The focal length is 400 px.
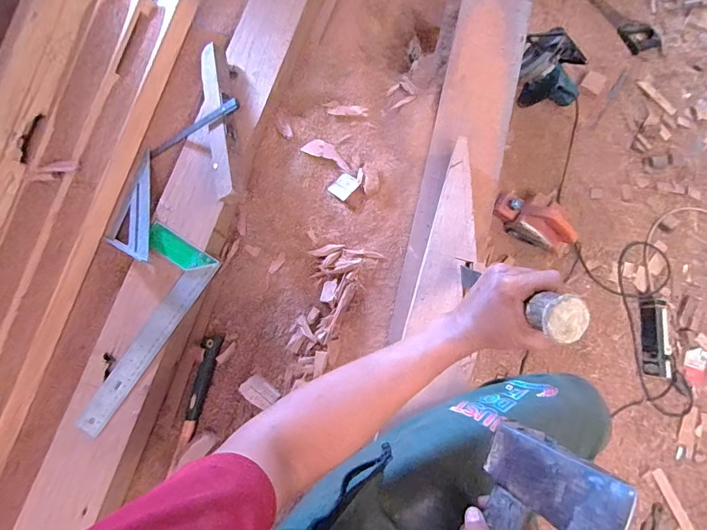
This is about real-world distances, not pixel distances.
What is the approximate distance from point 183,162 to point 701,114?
1.930 metres

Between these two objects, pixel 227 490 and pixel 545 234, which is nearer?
pixel 227 490

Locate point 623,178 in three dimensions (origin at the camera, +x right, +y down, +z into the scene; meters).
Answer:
(0.976, -0.313, 1.447)

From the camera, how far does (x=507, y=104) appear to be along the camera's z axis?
695mm

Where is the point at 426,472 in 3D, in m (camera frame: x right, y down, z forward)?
(0.082, 0.235, 0.451)

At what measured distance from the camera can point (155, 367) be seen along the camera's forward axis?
60.5 cm

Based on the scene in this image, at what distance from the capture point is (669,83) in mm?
1602

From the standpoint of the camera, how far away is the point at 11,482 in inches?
27.69

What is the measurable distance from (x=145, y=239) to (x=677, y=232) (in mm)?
1723

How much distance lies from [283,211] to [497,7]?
1.827 ft

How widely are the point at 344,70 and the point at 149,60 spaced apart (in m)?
0.358

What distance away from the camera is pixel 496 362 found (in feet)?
4.381

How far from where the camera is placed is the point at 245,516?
26.6cm

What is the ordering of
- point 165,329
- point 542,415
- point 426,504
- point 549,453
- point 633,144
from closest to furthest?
1. point 549,453
2. point 426,504
3. point 542,415
4. point 165,329
5. point 633,144

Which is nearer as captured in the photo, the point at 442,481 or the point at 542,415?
the point at 442,481

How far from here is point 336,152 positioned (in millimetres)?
721

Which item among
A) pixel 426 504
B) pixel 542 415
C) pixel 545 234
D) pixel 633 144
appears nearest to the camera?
pixel 426 504

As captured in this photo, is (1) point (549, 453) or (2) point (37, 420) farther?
(2) point (37, 420)

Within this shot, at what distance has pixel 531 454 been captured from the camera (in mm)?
357

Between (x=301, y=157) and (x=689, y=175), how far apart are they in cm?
158.0

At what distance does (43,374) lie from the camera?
70.7 cm

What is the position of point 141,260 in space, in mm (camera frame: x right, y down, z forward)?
(-317, -7, 599)

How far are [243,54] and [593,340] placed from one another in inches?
51.33
